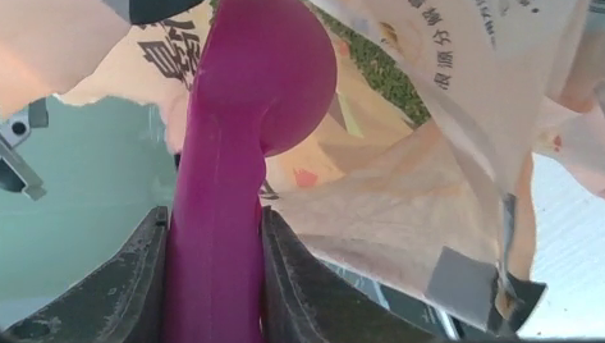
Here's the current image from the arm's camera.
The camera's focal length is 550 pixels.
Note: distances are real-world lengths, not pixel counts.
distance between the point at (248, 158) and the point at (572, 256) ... 247 mm.
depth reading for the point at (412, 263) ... 190 mm.
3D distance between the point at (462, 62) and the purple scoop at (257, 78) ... 67 mm.
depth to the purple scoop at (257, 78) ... 155 mm.
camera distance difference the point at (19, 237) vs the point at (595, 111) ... 762 mm.
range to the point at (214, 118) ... 144 mm.
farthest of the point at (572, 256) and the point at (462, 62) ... The point at (572, 256).
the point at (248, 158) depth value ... 137 mm.
